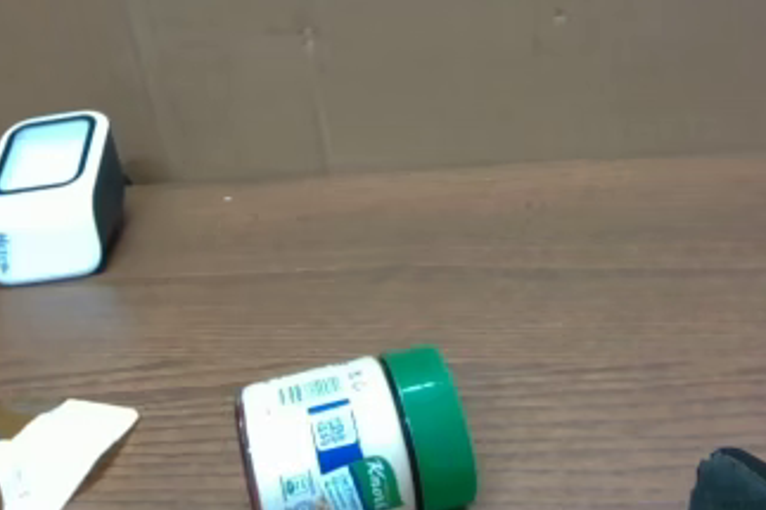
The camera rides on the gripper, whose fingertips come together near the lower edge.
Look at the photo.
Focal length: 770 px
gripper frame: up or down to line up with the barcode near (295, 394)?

down

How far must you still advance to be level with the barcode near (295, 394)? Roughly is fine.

17cm

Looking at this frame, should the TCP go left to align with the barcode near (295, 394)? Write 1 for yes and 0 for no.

1

